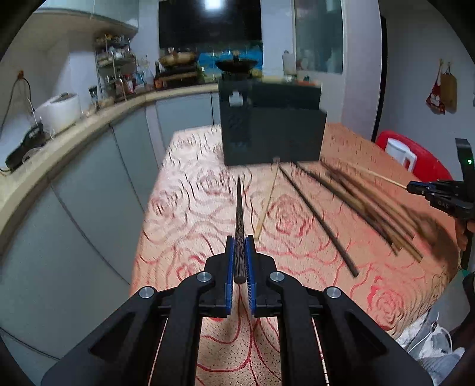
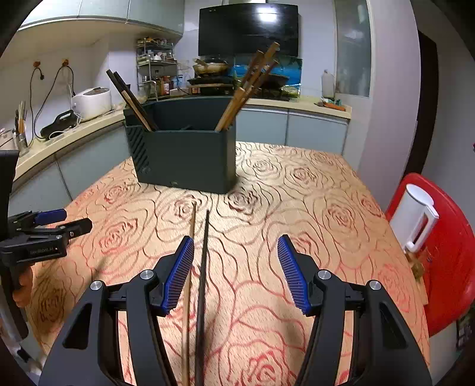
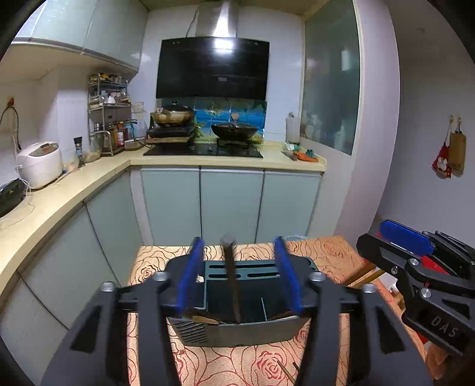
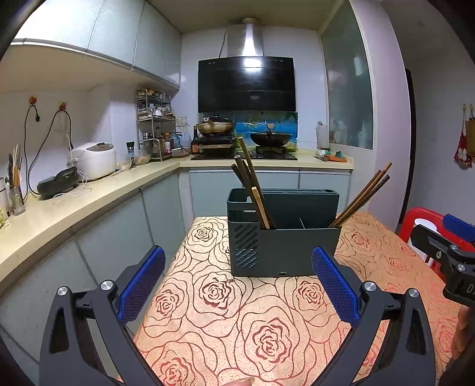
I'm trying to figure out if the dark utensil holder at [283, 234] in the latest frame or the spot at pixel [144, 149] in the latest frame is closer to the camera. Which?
The dark utensil holder at [283, 234] in the latest frame
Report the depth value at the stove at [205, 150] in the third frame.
45.0 inches
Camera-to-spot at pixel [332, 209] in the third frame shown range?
38.1 inches
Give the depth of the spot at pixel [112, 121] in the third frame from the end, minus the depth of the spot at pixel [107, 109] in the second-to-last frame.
-10.5 inches
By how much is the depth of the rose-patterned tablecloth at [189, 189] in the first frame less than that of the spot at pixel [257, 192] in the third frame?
30.9 inches
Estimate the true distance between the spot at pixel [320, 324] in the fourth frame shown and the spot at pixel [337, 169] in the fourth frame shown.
43.2 inches
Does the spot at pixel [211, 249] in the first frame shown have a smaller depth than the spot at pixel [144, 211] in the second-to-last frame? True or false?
True
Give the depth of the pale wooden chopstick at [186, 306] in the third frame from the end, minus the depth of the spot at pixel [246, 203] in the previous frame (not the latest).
-38.1 inches
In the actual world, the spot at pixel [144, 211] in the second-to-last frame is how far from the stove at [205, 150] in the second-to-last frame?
22.5 inches
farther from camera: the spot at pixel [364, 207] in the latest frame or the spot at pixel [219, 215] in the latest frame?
The spot at pixel [219, 215] in the latest frame
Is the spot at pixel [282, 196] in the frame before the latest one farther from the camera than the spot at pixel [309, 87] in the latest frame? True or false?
False
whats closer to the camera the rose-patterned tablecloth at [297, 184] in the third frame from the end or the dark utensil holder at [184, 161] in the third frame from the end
The dark utensil holder
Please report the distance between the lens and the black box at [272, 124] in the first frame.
12.3 inches
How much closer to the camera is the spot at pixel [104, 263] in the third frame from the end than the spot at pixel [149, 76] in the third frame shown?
38.8 inches
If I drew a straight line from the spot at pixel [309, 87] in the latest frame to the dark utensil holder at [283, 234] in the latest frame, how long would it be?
65.1 inches
